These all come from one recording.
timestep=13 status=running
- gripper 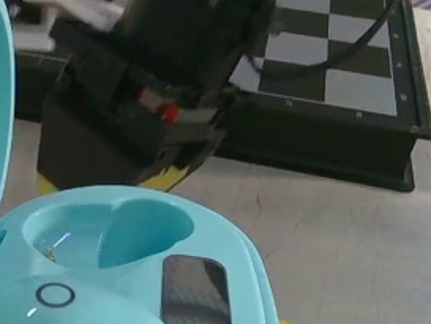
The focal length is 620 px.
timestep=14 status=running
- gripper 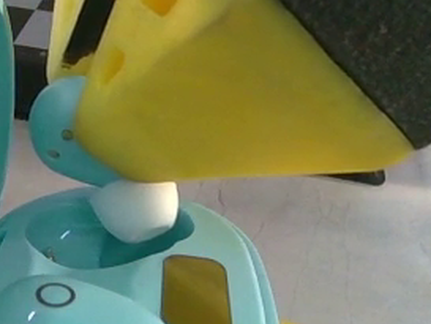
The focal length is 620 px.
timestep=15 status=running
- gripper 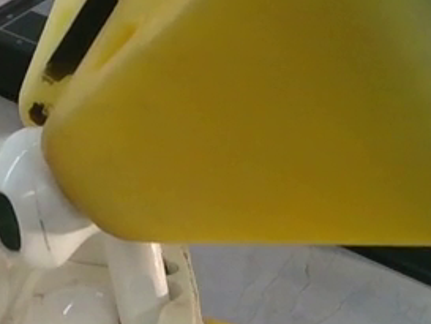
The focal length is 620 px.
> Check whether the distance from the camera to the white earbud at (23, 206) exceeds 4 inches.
no
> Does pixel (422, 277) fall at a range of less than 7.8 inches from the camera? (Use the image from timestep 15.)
no
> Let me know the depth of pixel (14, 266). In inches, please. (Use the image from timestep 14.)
3.0
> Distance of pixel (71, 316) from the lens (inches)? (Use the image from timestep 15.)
2.5
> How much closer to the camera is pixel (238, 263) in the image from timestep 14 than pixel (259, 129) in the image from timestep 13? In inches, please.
11.7
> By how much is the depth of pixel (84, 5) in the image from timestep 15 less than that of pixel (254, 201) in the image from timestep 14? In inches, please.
10.5
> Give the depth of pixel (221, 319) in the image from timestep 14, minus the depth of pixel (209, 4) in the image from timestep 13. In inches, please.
-6.9
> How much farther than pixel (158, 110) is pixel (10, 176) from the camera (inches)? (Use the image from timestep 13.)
4.6
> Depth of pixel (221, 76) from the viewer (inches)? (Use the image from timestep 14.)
2.6
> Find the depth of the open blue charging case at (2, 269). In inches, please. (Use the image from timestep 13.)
3.0
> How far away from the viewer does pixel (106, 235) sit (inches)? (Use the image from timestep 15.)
2.6
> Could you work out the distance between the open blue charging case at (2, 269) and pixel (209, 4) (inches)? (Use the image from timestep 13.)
7.6
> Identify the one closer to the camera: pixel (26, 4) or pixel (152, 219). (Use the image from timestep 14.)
pixel (152, 219)
